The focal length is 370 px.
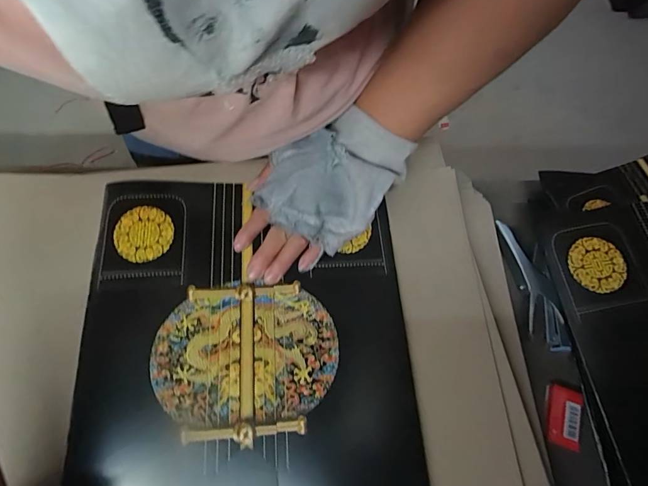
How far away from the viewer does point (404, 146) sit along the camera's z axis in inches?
13.28

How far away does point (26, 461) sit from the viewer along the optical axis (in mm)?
293

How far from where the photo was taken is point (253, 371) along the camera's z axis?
12.63 inches

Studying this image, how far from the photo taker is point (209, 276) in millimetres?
348

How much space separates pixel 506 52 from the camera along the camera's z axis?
0.862 feet

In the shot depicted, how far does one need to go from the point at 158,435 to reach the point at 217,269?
0.18 metres

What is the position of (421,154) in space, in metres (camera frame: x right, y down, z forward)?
(0.106, -0.097, 0.409)

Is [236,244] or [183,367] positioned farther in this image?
[236,244]

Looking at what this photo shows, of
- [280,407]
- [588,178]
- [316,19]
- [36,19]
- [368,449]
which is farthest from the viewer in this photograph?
[368,449]

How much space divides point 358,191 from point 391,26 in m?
0.14

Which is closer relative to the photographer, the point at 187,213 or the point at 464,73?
the point at 464,73

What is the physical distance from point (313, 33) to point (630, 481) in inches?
16.49

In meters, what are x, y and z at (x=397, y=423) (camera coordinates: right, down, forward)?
(0.095, 0.233, 0.485)

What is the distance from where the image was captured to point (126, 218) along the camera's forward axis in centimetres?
35.5

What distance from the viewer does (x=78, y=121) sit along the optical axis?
1.43m

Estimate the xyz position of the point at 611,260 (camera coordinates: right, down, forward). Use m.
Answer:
(0.279, 0.017, 0.364)

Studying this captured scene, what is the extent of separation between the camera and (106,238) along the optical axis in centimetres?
34.7

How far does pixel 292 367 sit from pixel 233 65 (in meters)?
0.24

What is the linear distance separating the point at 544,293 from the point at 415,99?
244 mm

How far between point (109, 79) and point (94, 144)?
1.56m

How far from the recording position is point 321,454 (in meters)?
0.51

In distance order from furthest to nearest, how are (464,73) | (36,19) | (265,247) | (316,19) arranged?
(265,247) → (464,73) → (316,19) → (36,19)

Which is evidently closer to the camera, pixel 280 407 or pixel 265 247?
pixel 280 407
